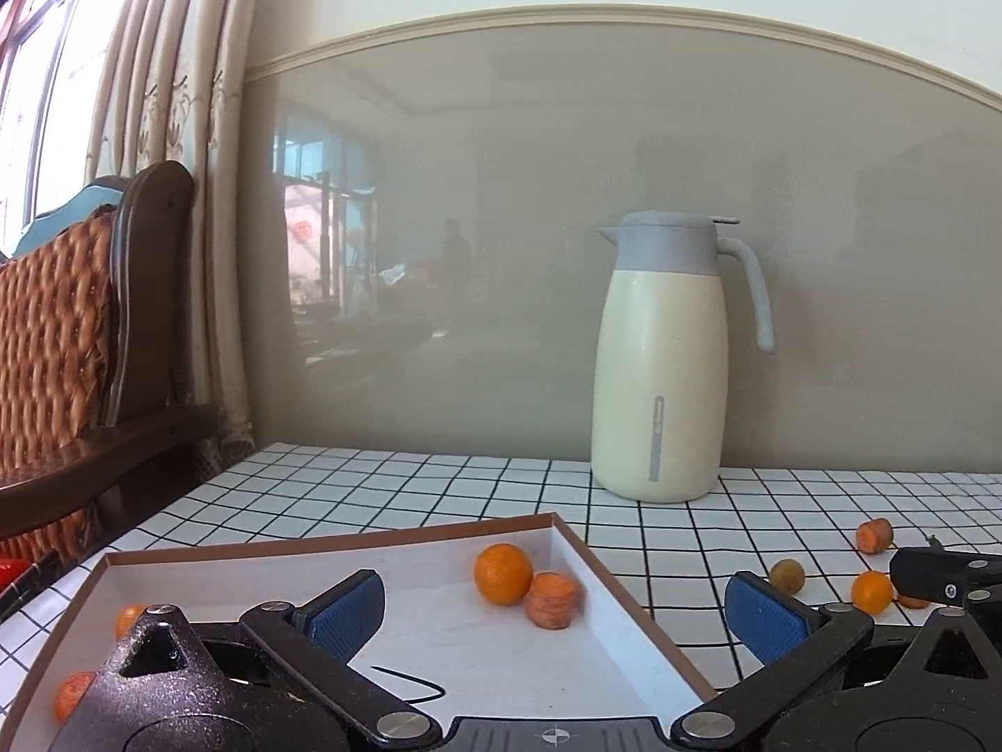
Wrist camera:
Q1. The shallow white box or the carrot chunk, which one's closer?
(A) the carrot chunk
(B) the shallow white box
A1. (B)

Q2. how far between the cream thermos jug @ (x=661, y=369) and the carrot chunk @ (x=554, y=599)
(A) 17 inches
(B) 5 inches
(C) 31 inches
(D) 9 inches
A2. (D)

Q3. The carrot chunk less wide than 3 inches?
(A) Yes
(B) No
A3. (A)

